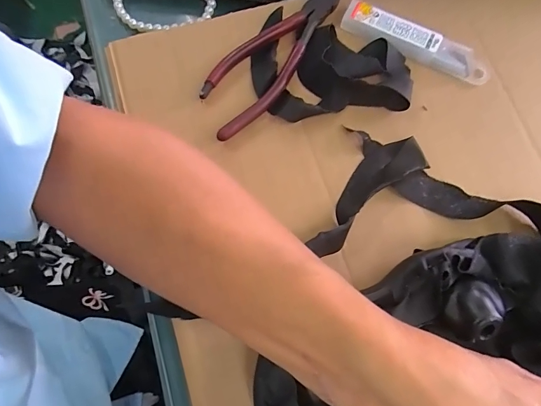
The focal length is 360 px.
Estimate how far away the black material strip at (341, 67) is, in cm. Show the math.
Edge pixels: (252, 80), (407, 64)
Physical size ≈ 12.1 cm
Apparent size = √((407 - 252)² + (80 - 64)²) = 156 px
Distance from the camera = focal length · physical size / apparent size = 360 · 12.1 / 156 = 27.9 cm
